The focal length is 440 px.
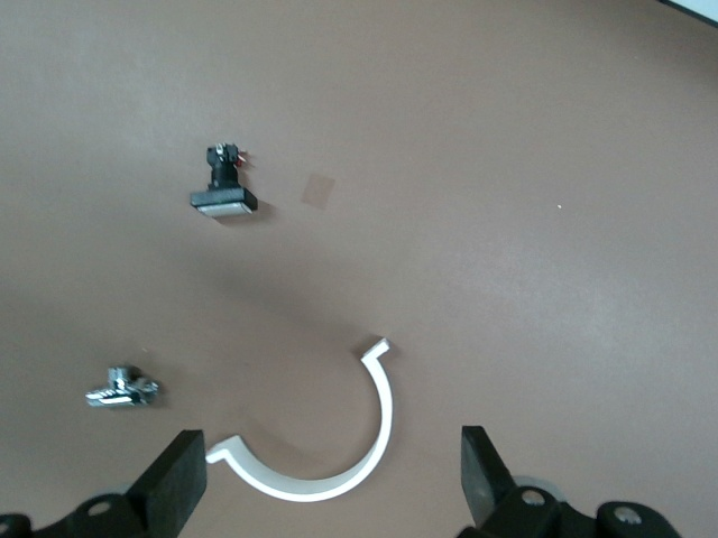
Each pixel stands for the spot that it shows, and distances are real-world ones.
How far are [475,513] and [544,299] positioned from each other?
285 millimetres

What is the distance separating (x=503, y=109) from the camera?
381mm

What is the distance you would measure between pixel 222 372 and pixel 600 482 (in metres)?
0.356

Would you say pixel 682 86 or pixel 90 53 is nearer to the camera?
pixel 682 86

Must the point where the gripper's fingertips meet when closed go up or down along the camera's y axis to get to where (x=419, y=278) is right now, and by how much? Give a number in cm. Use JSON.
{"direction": "up", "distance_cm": 5.8}

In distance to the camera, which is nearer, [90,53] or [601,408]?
[601,408]

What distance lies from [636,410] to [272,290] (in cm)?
34.2

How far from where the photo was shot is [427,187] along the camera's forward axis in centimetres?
38.8

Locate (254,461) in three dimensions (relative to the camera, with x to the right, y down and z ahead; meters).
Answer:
(-0.101, 0.174, 0.402)

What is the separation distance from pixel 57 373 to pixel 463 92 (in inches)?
18.36

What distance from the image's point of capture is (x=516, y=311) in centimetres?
38.5

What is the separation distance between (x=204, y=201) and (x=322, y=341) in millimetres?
161

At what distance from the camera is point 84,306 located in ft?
1.363

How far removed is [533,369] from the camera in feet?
1.263

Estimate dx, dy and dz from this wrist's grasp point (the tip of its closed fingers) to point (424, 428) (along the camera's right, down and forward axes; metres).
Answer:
(0.067, 0.079, 0.230)

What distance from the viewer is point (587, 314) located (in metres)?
0.380

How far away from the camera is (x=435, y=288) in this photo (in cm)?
39.0

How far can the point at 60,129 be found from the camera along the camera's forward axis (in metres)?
0.413

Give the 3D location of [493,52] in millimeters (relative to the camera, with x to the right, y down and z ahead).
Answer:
(115, -196, 380)

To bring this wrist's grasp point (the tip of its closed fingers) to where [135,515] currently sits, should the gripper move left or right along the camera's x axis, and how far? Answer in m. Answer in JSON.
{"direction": "left", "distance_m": 0.044}

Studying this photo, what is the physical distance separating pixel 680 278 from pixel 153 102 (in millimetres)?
501

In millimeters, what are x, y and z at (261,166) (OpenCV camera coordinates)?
(-92, -99, 399)

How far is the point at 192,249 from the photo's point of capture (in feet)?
1.332

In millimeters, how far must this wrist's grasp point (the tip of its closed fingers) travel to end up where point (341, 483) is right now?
254

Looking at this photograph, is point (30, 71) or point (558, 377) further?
point (30, 71)
